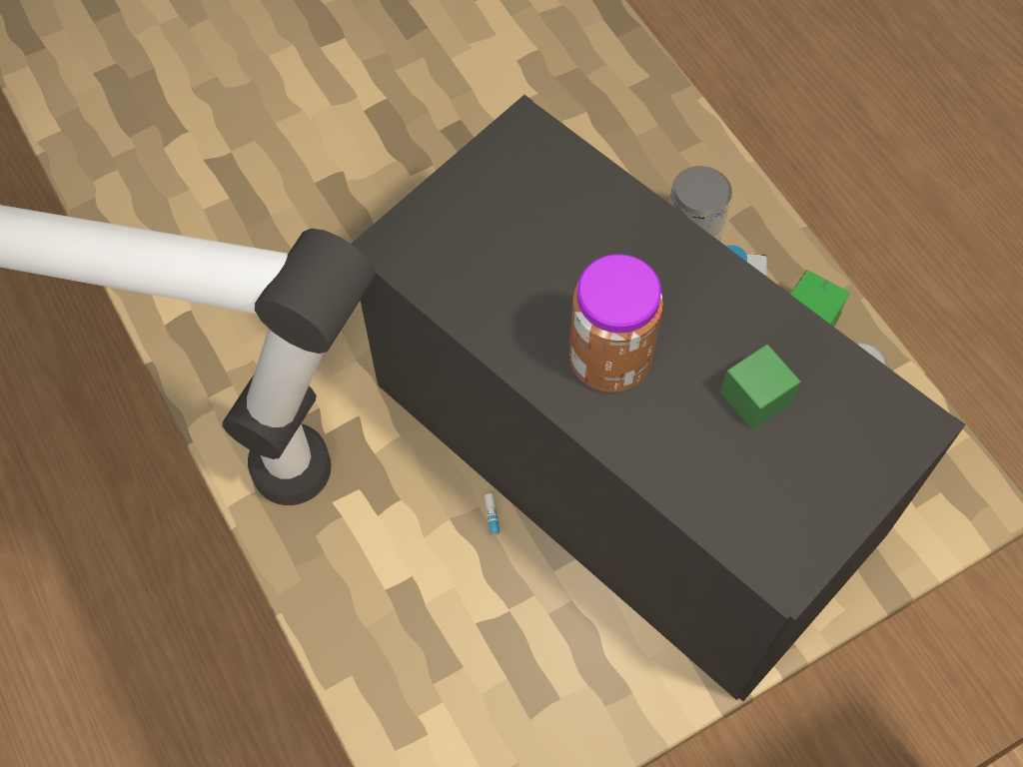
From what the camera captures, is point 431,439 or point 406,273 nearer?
point 406,273

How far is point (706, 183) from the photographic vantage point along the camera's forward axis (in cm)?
149.0

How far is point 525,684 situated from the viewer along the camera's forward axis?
1369mm

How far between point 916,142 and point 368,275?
6.108ft

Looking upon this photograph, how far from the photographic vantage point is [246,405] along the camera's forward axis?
1.31 meters

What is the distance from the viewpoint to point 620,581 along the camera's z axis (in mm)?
1367

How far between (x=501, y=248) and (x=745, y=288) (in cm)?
22.8

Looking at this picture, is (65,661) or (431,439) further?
(65,661)

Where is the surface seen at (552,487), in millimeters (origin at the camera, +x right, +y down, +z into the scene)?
(40, 101, 1315)

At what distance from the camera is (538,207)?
128.6 centimetres

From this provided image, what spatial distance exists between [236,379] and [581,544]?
440mm

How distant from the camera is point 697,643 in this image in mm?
1324

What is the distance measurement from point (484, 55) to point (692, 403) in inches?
28.03

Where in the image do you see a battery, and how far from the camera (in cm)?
(492, 514), 143.8 cm

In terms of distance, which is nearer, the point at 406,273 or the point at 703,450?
the point at 703,450

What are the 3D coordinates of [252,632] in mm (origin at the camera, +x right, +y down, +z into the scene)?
(-420, 403, 2204)

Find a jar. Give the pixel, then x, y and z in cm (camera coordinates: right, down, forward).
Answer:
[614,323], at (8.3, -4.8, 109.1)

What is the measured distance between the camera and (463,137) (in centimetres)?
166.8

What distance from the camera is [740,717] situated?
7.023 ft
